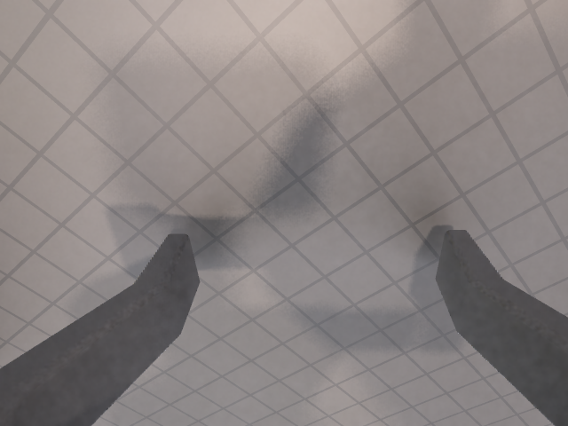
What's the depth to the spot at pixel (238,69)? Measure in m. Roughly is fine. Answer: About 0.08 meters.
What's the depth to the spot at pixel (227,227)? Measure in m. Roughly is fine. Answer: About 0.11 meters.
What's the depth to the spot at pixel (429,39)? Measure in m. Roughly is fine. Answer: About 0.08 meters.
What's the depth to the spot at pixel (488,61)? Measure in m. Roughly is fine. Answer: About 0.08 meters.
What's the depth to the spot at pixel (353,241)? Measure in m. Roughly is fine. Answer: About 0.11 meters.
